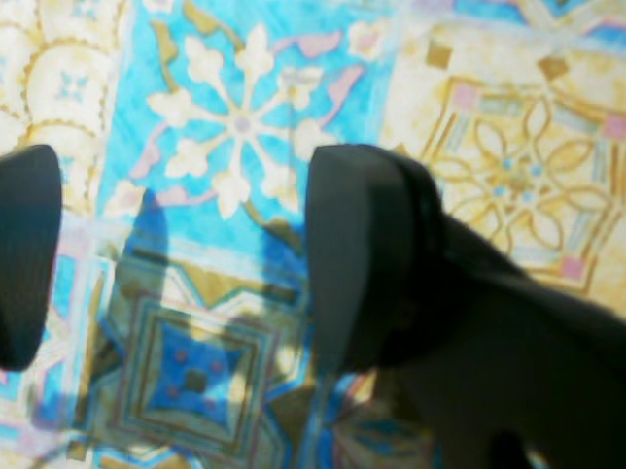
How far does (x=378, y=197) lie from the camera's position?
0.080m

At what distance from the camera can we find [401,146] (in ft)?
0.610

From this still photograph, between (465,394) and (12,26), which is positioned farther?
(12,26)

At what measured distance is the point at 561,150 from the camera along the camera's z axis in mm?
189

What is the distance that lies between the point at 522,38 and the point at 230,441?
0.555ft

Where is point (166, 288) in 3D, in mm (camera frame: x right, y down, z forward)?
(-53, 20, 186)

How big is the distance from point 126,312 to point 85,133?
0.068 meters

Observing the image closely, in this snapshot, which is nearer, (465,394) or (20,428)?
(465,394)

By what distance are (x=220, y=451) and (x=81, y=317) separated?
7.1 centimetres

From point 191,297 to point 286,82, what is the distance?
0.083 metres

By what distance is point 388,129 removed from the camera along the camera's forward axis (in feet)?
0.608

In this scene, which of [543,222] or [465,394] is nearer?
[465,394]

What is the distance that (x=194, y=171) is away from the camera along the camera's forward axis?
182 millimetres

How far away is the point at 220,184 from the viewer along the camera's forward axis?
7.23 inches

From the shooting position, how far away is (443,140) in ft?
0.613

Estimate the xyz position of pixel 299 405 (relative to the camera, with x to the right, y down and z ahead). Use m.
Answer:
(-0.006, 0.061, 0.193)

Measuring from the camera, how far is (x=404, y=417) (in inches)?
7.70

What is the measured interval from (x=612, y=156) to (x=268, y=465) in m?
0.155

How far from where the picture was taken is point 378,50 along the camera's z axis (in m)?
0.182

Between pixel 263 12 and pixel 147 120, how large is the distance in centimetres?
5.5

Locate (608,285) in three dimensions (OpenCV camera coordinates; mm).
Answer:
(93, 16, 195)
